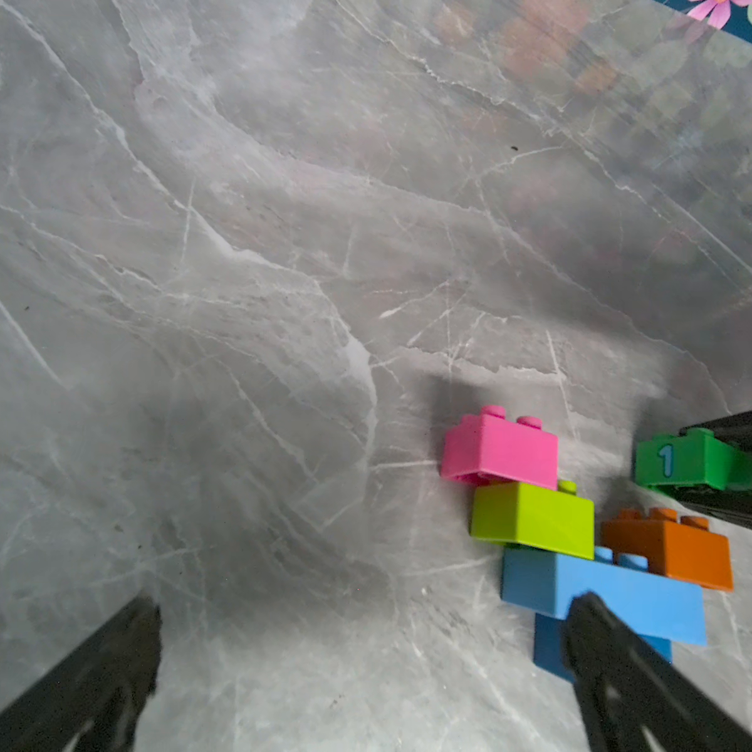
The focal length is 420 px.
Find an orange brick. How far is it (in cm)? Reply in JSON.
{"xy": [686, 552], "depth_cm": 15.8}
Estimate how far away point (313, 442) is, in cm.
16.3
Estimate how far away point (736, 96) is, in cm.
32.6
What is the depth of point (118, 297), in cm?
15.9
